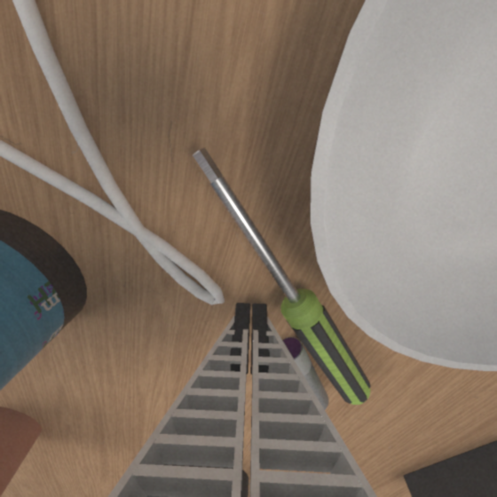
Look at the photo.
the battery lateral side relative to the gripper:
right
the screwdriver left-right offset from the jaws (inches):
right 0.8
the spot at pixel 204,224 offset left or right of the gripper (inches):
left 0.8
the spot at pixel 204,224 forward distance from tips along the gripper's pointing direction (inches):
0.2
